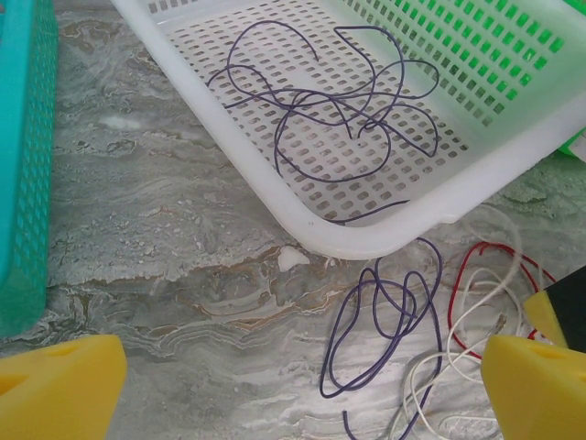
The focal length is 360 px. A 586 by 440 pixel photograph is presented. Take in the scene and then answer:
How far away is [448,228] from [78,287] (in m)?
0.263

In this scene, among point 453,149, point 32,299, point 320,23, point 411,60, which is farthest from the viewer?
point 320,23

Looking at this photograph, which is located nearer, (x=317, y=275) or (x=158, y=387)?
(x=158, y=387)

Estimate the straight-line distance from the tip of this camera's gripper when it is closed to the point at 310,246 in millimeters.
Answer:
56

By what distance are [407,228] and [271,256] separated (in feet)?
0.396

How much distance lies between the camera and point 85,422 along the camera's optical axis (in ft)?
0.259

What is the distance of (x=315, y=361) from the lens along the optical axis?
0.724 feet

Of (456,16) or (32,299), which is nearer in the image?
(32,299)

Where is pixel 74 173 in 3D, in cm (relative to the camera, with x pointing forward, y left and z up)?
(26.4, 16.5, 3.5)

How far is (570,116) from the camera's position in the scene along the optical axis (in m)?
0.194

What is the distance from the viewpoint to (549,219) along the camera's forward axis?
291mm

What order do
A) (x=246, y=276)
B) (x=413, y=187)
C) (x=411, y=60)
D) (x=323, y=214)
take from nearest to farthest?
(x=246, y=276) → (x=323, y=214) → (x=413, y=187) → (x=411, y=60)

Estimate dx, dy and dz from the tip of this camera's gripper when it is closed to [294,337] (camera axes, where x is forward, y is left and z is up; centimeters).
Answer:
(13.3, 0.3, -3.9)

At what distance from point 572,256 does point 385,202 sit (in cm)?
15.4

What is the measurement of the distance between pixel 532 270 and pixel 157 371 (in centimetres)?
27.0

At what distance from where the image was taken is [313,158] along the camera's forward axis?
0.286 meters

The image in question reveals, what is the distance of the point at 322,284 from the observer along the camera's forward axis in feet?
0.802

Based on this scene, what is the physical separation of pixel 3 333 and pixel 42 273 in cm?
3.6

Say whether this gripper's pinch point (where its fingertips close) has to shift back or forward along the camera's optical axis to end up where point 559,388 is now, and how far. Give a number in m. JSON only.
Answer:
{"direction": "back", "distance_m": 0.026}

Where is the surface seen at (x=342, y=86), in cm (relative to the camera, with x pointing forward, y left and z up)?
(32.8, -4.2, 12.3)

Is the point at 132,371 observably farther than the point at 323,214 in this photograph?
No

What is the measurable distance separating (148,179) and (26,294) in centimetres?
11.3

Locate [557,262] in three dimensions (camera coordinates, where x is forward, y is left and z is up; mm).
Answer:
(273, -199, -32)

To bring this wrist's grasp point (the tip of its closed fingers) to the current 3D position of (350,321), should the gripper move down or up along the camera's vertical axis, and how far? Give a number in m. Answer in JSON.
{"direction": "down", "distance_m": 0.031}

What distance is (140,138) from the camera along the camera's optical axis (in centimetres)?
28.5

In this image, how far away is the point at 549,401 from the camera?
7.0 centimetres

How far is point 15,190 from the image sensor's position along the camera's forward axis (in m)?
0.139
